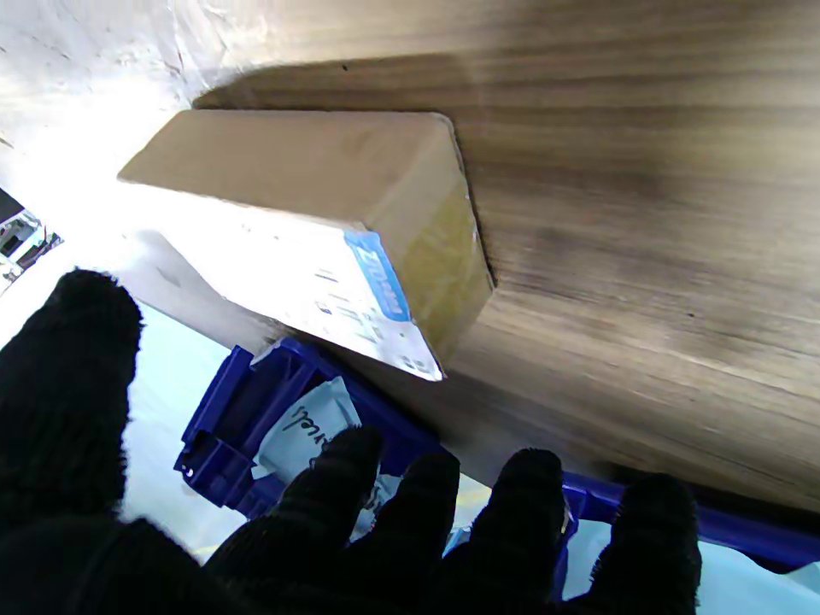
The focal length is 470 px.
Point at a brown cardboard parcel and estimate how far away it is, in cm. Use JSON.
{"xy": [340, 246], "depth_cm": 12.7}
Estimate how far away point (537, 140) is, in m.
0.117
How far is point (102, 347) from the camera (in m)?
0.073
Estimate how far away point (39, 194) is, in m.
0.568
